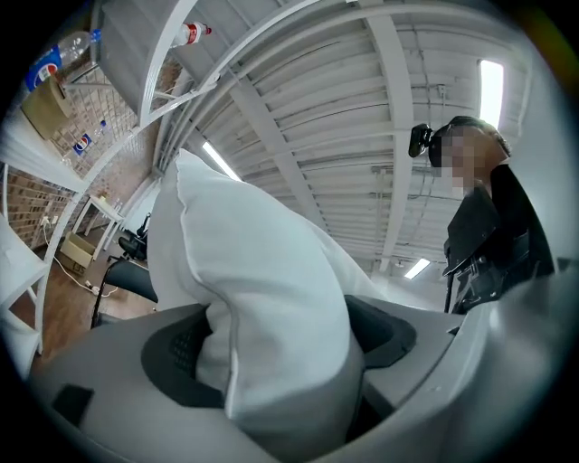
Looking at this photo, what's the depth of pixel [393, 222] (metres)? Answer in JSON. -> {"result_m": 1.94}
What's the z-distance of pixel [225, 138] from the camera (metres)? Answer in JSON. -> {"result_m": 2.26}
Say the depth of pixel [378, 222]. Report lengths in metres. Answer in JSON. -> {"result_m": 2.59}
